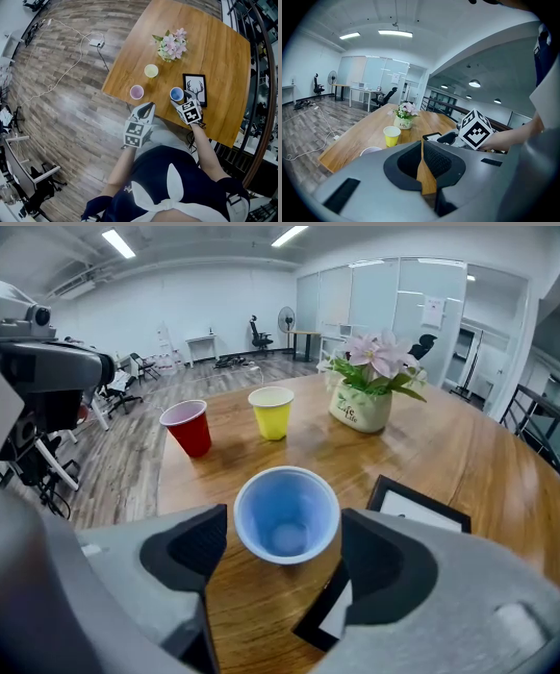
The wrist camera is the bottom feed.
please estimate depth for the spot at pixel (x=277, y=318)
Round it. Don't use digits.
Thirteen feet.
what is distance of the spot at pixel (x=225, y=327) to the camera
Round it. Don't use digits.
Twelve feet.
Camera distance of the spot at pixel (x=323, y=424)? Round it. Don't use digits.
One foot.
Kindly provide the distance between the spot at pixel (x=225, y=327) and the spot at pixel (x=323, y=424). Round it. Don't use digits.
Seventeen feet.
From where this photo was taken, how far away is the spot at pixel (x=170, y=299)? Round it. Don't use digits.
Eight feet.
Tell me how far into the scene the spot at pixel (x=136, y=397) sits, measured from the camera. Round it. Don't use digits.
Seven feet.
